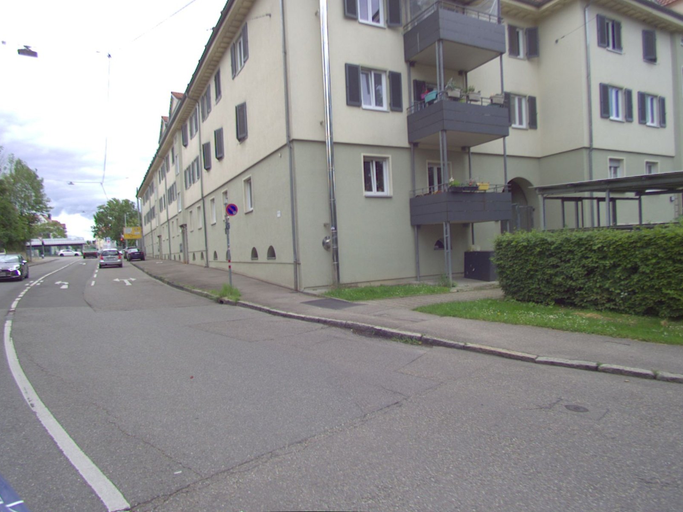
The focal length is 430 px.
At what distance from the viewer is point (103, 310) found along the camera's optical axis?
38.5 feet

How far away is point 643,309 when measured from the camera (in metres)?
8.55

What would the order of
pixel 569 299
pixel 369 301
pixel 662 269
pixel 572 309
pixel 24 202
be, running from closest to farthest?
1. pixel 662 269
2. pixel 572 309
3. pixel 569 299
4. pixel 369 301
5. pixel 24 202

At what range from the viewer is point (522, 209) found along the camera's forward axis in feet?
66.3

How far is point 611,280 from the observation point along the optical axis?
29.5ft

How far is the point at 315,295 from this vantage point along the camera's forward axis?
43.5 ft

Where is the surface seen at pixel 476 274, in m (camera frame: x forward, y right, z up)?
(16.03, 4.94, -0.67)

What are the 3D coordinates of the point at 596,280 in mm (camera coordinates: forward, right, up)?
(9223, 5321, -497)

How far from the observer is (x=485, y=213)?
49.3 feet

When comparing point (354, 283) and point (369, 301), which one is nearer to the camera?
point (369, 301)

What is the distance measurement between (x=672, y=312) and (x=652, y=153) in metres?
15.6

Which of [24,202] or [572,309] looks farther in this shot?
[24,202]

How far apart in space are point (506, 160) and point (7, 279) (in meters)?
26.1

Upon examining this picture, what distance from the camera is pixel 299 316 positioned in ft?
33.2

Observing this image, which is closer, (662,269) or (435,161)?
(662,269)

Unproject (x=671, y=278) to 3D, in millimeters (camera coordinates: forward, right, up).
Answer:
(8013, 5915, -399)

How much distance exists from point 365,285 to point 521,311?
6.32 m

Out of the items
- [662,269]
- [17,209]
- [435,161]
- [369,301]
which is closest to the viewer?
[662,269]

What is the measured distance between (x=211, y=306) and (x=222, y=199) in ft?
33.2

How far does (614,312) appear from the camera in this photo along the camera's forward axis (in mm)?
8865

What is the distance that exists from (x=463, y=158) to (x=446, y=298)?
287 inches

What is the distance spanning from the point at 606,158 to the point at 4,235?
53.1 metres

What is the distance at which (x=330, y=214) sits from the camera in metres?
14.2
